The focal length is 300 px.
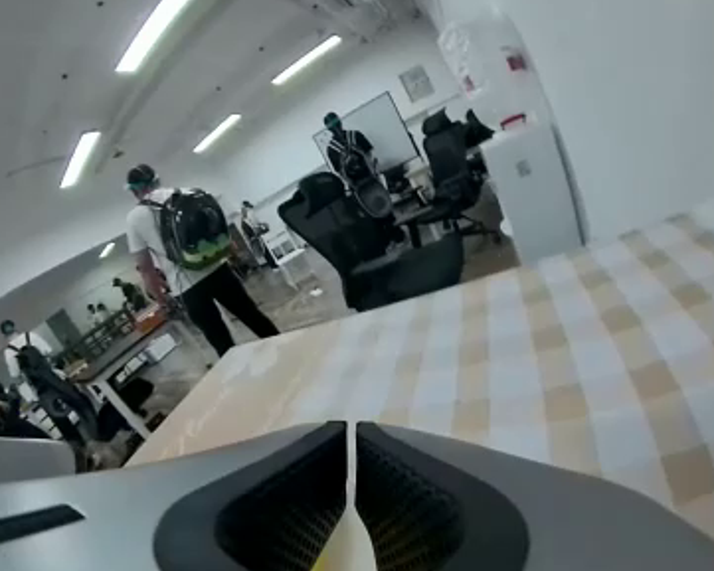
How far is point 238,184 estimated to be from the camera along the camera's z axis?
176.61 inches

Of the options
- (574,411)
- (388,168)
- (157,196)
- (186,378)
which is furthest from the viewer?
(388,168)

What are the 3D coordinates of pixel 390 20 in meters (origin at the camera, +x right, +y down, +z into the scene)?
(0.437, -3.449, 3.041)

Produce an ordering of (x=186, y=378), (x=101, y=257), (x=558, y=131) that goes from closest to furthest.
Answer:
(x=558, y=131) → (x=186, y=378) → (x=101, y=257)

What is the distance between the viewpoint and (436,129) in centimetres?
207.3

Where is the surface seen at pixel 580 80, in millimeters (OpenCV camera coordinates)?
(554, -502, 532)

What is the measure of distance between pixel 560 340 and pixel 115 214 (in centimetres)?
495.5

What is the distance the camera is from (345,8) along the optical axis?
8.215 feet

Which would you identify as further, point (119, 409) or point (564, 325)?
point (119, 409)

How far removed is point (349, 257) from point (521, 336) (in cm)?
110.9

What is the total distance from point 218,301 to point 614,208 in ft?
6.070

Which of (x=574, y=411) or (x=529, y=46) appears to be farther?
(x=529, y=46)

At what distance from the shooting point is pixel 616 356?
0.181m

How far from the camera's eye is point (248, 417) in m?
0.347

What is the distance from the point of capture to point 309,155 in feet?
13.502

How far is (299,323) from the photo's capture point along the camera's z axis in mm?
2585

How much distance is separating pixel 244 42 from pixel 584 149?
11.814ft

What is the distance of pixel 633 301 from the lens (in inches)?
8.21

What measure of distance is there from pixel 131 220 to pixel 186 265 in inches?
15.49

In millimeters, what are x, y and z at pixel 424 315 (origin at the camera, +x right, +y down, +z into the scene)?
(85, 38, 372)

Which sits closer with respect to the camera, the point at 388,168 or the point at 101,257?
the point at 388,168

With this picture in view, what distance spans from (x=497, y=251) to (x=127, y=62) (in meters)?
3.089

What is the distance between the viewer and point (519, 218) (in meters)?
1.077
